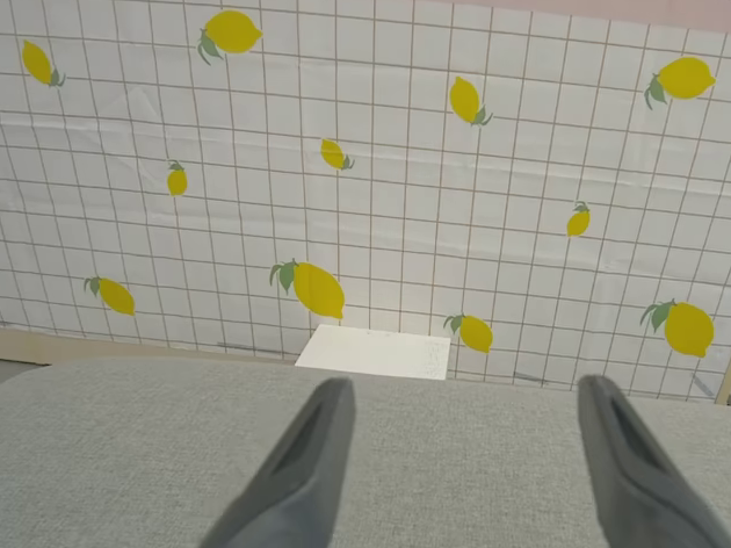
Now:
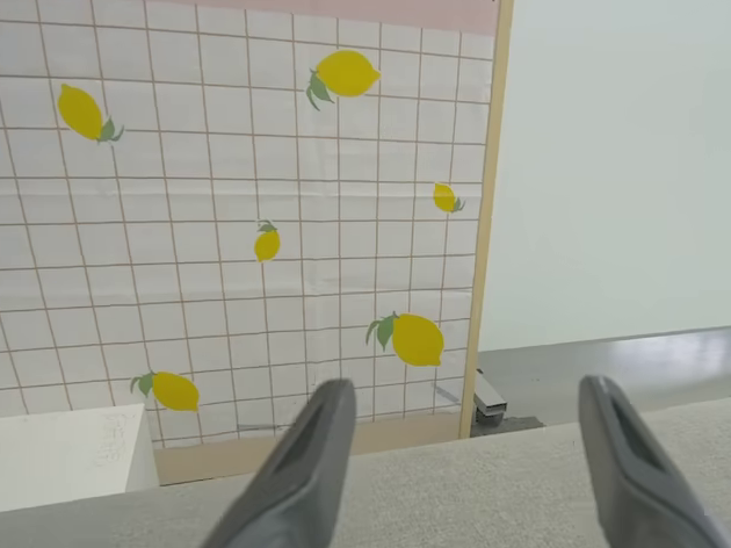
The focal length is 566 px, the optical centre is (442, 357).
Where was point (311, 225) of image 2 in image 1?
[619, 210]
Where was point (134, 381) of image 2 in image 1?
[448, 319]
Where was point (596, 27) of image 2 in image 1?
out of view
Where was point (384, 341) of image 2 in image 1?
[657, 325]
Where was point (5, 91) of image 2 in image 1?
[415, 79]
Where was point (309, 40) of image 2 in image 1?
[658, 47]
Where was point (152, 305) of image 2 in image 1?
[476, 260]
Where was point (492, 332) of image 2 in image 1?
out of view
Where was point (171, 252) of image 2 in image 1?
[501, 219]
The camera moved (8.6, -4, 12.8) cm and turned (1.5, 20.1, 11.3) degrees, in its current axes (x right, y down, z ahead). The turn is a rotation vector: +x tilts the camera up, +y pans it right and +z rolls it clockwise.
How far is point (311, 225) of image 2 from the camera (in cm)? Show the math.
Same point in image 1: (619, 210)
Lens distortion: small
Corrected for the turn = (619, 210) rotated by (-1.5, -20.1, -11.3) degrees = (387, 220)
Disparity in x = 387 − 311 = 76 px
Pixels from centre = 387 − 442 = -55 px
Depth = (focal length × move right − pixels from centre × move ahead) / disparity = (566 × 8.6 − (-55) × 12.8) / 76 = (4867.6 − (-704)) / 76 = 5571.6 / 76 = 73.3 cm
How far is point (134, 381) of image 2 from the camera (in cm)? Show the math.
Same point in image 1: (448, 319)
Lens distortion: small
Corrected for the turn = (448, 319) rotated by (-1.5, -20.1, -11.3) degrees = (236, 352)
Disparity in x = 236 − 134 = 102 px
Pixels from centre = 236 − 442 = -206 px
Depth = (focal length × move right − pixels from centre × move ahead) / disparity = (566 × 8.6 − (-206) × 12.8) / 102 = (4867.6 − (-2636.8)) / 102 = 7504.4 / 102 = 73.6 cm
